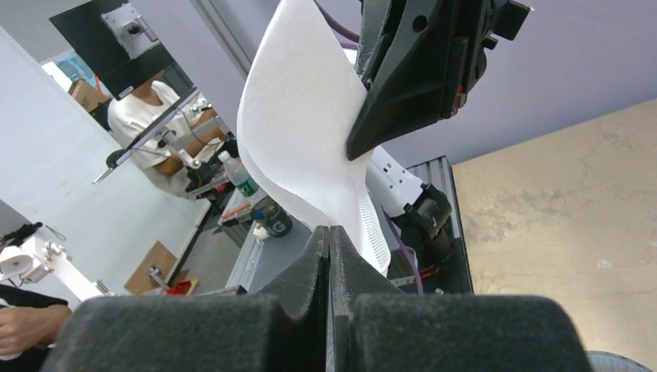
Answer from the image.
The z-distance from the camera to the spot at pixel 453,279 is 58.3 centimeters.
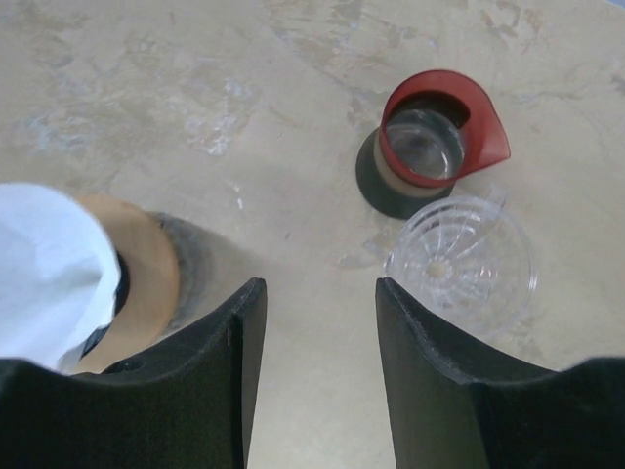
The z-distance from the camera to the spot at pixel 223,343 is 8.9 centimeters.
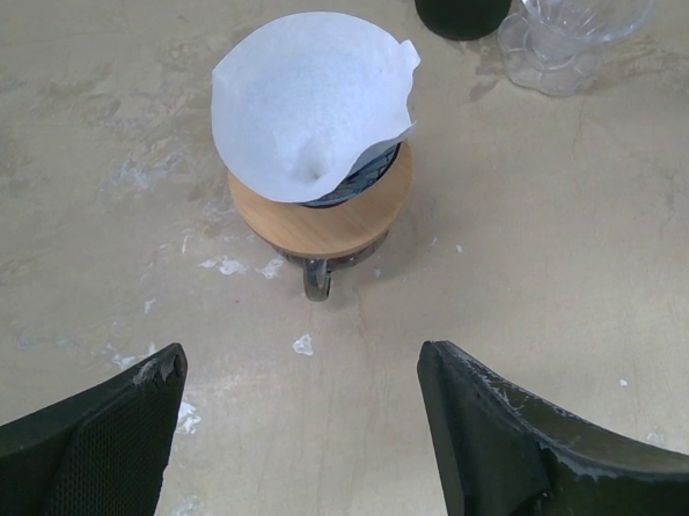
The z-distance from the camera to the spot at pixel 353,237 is 30.9 centimeters.
